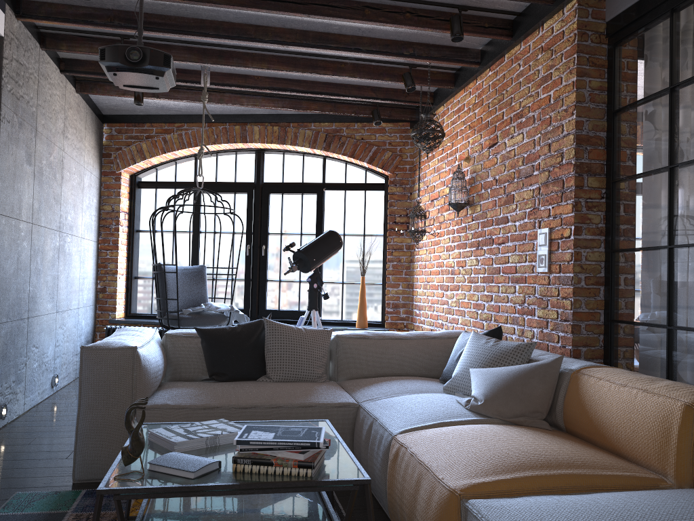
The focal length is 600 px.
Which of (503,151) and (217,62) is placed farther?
(217,62)

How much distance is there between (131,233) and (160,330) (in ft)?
4.10

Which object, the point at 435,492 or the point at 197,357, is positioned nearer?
the point at 435,492

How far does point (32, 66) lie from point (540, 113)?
11.3 feet

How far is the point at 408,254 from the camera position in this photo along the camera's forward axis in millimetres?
6135

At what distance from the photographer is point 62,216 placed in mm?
5027

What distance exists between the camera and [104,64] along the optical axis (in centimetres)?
348

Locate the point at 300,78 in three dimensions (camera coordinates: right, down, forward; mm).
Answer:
(-400, -1601, 5177)

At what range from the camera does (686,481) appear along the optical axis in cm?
196

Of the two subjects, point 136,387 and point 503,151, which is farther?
point 503,151

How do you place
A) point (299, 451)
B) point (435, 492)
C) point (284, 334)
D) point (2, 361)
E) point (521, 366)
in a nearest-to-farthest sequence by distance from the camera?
point (299, 451)
point (435, 492)
point (521, 366)
point (284, 334)
point (2, 361)

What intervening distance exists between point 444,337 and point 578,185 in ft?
4.33

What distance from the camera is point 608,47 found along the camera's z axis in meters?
3.31

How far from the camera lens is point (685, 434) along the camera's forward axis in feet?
6.44

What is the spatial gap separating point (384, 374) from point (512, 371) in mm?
1209

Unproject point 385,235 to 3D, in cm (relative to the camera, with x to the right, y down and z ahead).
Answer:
(41, -30, 637)

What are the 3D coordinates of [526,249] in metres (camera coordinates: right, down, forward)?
(1.12, -0.09, 3.75)

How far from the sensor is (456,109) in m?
5.01

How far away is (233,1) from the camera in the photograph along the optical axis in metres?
3.58

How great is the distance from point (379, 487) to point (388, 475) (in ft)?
0.63

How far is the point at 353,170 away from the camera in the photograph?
4446cm

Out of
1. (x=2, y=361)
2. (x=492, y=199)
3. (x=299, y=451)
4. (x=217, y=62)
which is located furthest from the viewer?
(x=217, y=62)

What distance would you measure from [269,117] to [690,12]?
4313mm
